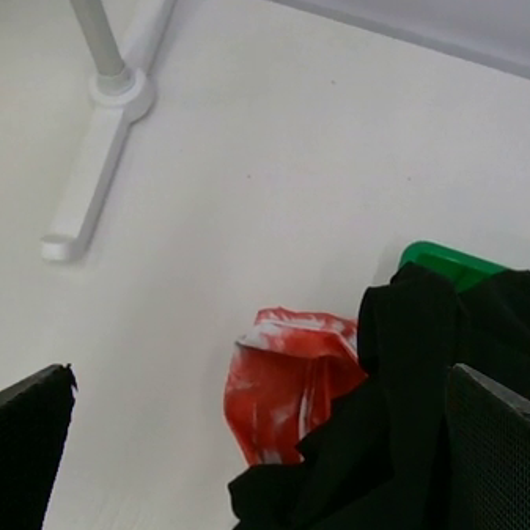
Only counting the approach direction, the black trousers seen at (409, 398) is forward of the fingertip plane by 4.4 cm.
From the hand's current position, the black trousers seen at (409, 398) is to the right.
